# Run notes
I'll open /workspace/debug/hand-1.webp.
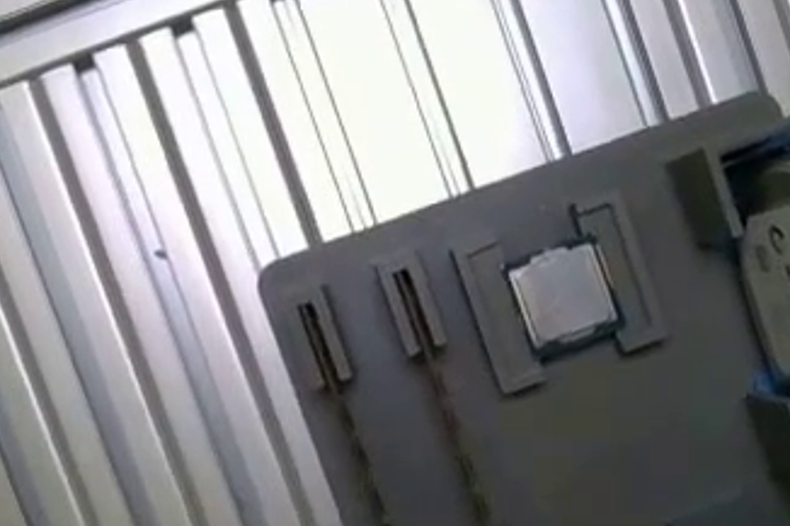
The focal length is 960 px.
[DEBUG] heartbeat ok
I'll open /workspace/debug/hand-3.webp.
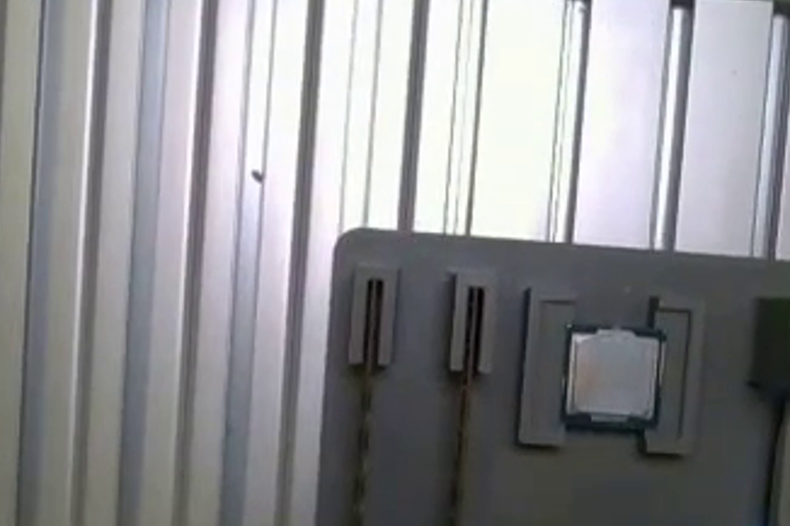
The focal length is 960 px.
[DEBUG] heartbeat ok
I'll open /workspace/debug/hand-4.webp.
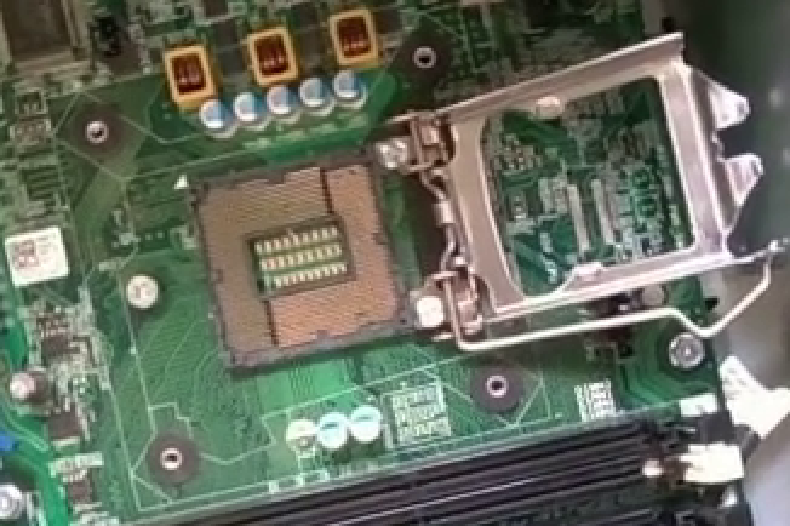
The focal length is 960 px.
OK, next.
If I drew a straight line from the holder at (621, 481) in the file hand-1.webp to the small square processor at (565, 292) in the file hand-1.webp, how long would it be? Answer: ~76 mm
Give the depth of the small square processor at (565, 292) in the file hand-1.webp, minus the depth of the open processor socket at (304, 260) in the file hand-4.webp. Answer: 134 mm
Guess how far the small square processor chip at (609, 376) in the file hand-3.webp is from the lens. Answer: ~350 mm
